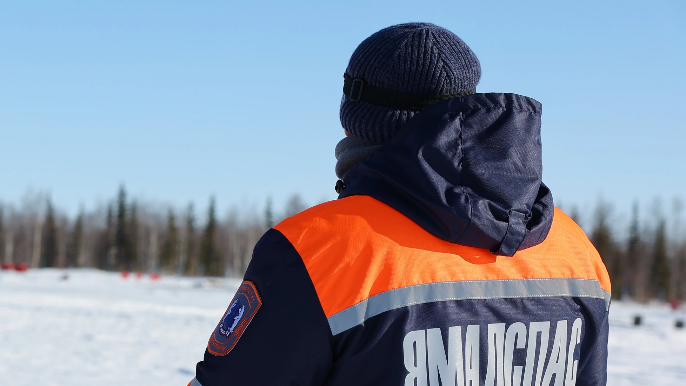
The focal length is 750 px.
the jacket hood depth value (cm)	110.7
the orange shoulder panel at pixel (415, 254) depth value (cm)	110.2
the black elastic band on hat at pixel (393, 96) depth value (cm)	120.1
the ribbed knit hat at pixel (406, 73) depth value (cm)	118.7
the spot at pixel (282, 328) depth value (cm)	107.8
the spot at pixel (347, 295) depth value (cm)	106.2
